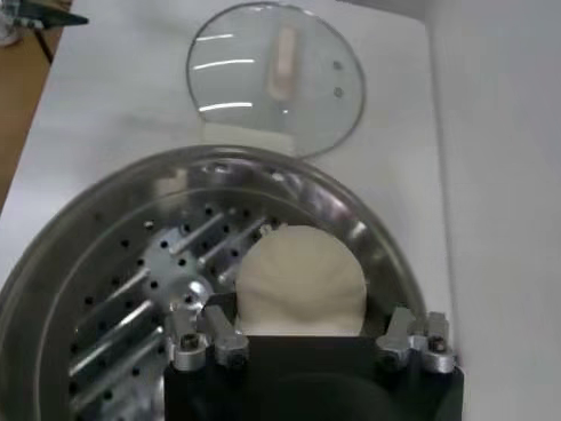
Work out how far the surface at column 162, row 179 is from the camera's viewpoint.
(A) 18.0 in
(B) 27.2 in
(C) 11.9 in
-> C
At what distance from the camera does the surface at column 409, row 379 appear?
(A) 10.7 in
(B) 2.9 in
(C) 20.7 in
(D) 5.5 in
-> D
Taking the surface at column 518, row 256 as the closer one, how much farther is the surface at column 454, row 299?
(A) 3.8 in
(B) 7.7 in
(C) 0.9 in
(D) 1.9 in
-> A
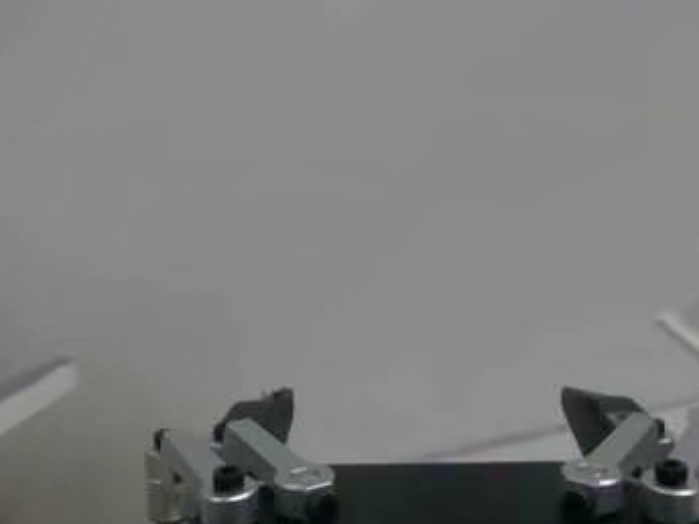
Work out how far the surface at column 192, row 29 is from the camera's viewpoint.
(A) 26.4 in
(B) 41.7 in
-> A
At what distance from the camera does the surface at column 679, row 63 appear?
(A) 23.9 in
(B) 47.2 in
(C) 93.3 in
(D) 12.1 in
-> A
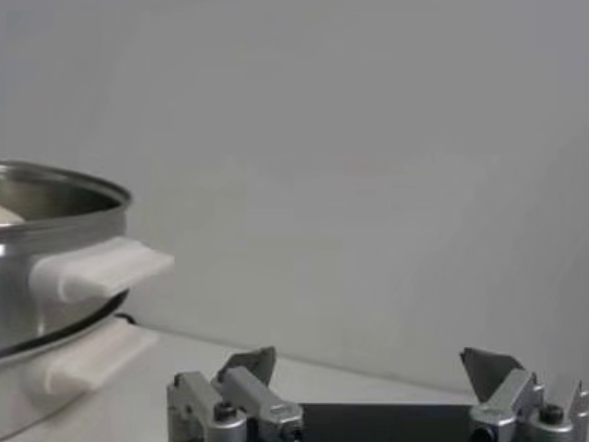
Work out how far the surface at column 14, row 376 is from the camera's viewpoint.
(A) 6.1 in
(B) 11.0 in
(C) 3.4 in
-> B
At what distance from the camera does the surface at column 241, row 271 appear?
(A) 43.3 in
(B) 25.4 in
-> B
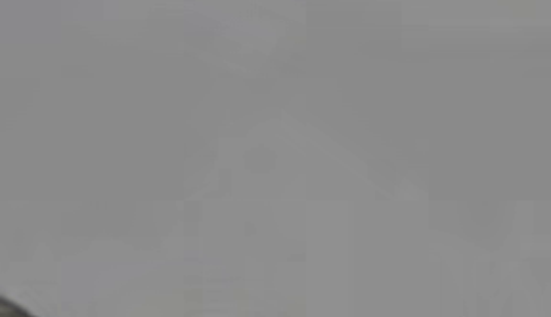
Work out how far the surface at column 410, row 275 is from the camera's viewpoint.
(A) 11.7 in
(B) 7.8 in
(C) 17.5 in
(D) 5.2 in
-> C
At what distance from the camera does the surface at column 385, row 128 appear?
(A) 10.5 in
(B) 6.0 in
(C) 18.4 in
-> C
